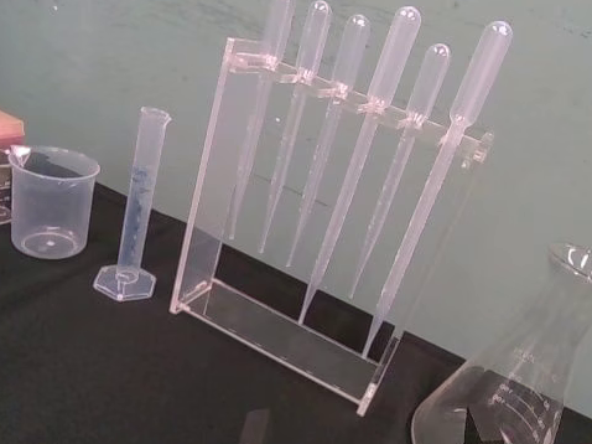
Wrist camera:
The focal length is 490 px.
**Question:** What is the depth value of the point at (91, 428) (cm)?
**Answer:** In this image, the depth of the point at (91, 428) is roughly 25.3 cm.

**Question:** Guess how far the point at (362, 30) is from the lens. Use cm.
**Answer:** The distance between the lens and the point at (362, 30) is 26.1 cm.

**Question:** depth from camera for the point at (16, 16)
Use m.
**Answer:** Measured from the camera, the point at (16, 16) is 0.835 m away.

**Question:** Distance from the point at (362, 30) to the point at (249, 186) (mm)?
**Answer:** The vector from the point at (249, 186) to the point at (362, 30) has a length of 499 mm.

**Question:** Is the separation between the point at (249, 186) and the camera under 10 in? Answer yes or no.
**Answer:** No

